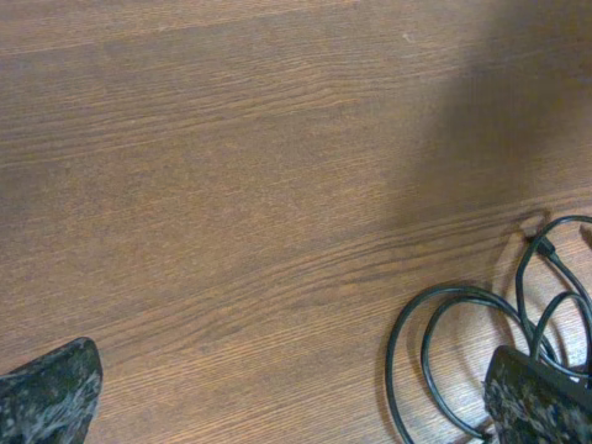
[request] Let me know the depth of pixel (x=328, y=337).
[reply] Estimated at 12.3 in.
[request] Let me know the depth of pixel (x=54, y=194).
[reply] Estimated at 12.5 in.
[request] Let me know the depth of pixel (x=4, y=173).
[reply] Estimated at 12.5 in.
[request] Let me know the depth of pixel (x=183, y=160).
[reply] Estimated at 13.3 in.
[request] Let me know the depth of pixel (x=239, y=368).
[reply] Estimated at 11.8 in.
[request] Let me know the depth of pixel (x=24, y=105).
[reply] Estimated at 13.1 in.
